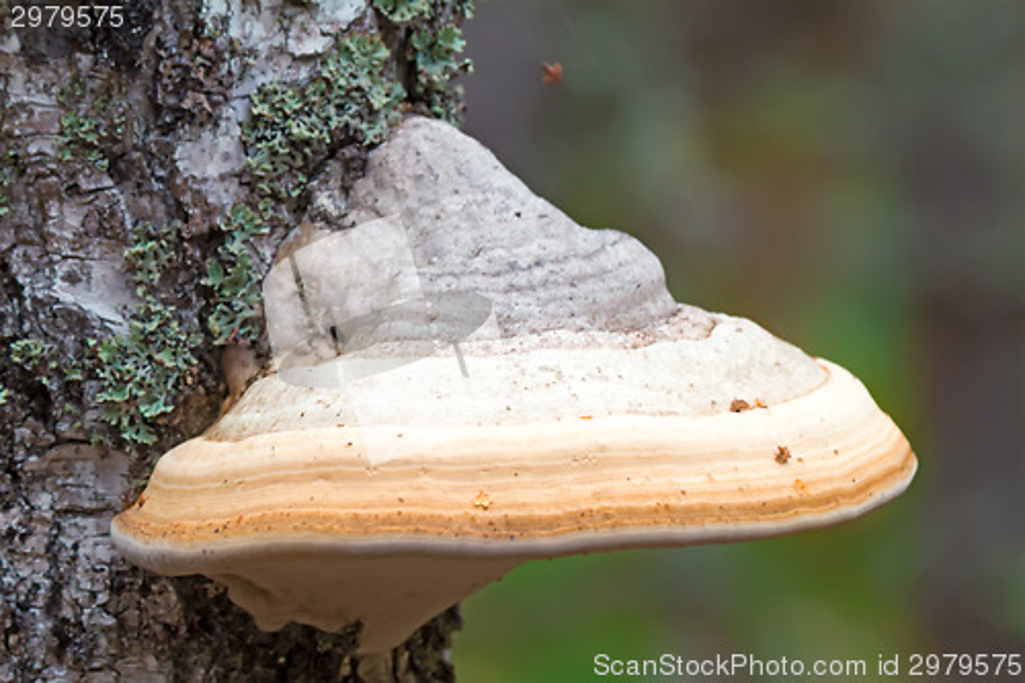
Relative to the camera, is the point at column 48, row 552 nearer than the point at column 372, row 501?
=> no
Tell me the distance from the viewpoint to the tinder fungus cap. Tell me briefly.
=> Approximately 29.2 centimeters.
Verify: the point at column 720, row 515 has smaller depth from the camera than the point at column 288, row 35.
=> yes
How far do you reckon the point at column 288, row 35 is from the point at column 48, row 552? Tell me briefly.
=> 14.2 centimeters or so.
